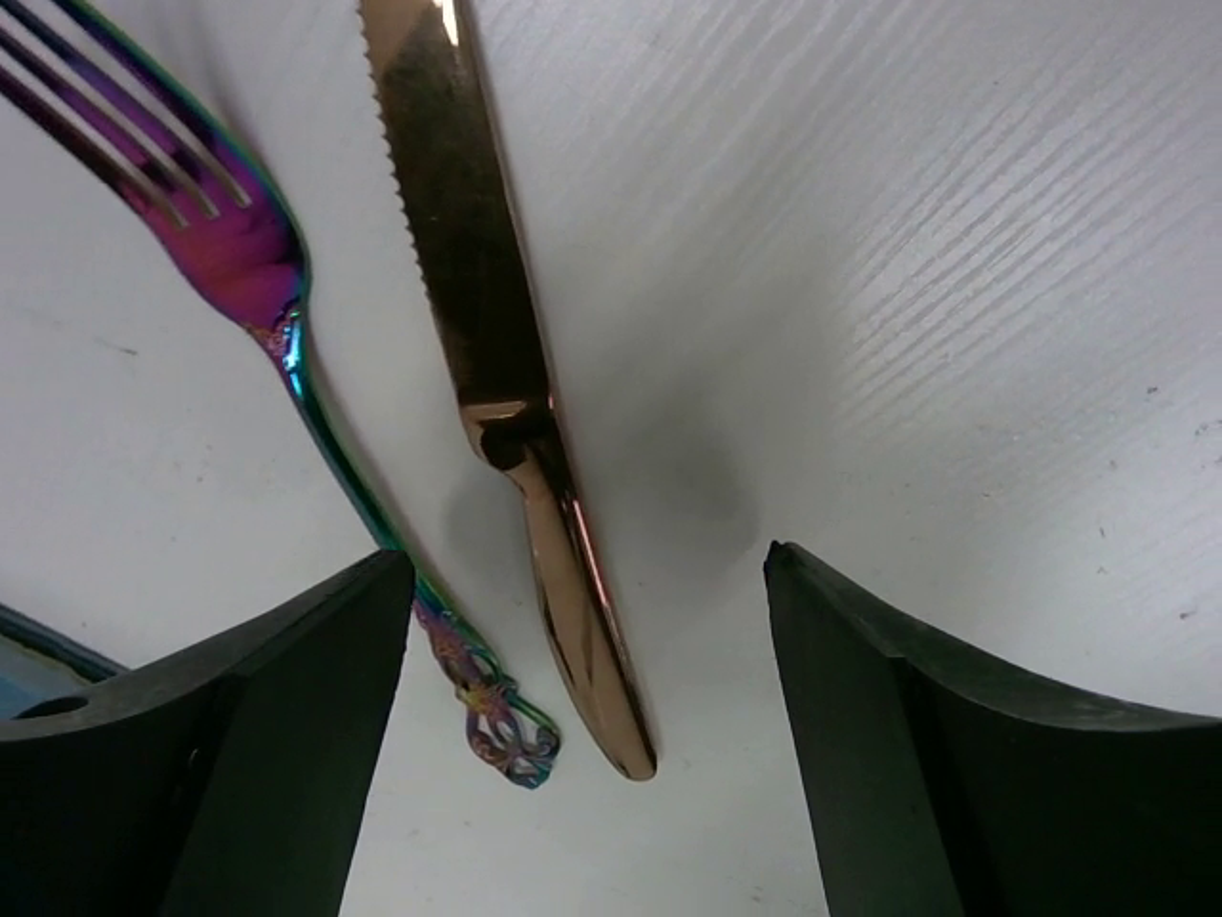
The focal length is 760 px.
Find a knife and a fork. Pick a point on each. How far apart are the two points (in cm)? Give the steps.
Knife: pixel (422, 39), depth: about 12.1 cm
Fork: pixel (159, 151), depth: about 13.1 cm
Offset in the image plane: about 5.1 cm
Depth offset = 13.1 - 12.1 = 1.0 cm
Total distance = sqrt(offset in the image plane^2 + depth offset^2) = sqrt(5.1^2 + 1.0^2) = 5.2 cm
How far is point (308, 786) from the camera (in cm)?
9.9
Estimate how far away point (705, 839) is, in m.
0.222
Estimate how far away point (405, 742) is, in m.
0.211
